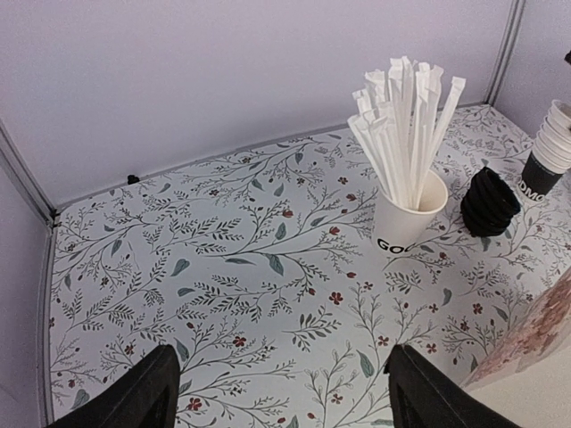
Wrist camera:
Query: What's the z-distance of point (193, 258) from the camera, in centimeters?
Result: Roughly 40.3 cm from the viewpoint.
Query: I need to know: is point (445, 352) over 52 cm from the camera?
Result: no
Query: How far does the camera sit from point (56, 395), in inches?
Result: The depth is 10.2 in.
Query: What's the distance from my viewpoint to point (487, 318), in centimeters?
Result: 32.3 cm.
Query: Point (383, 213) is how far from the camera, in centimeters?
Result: Depth: 34.6 cm.
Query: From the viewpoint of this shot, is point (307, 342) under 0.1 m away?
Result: no
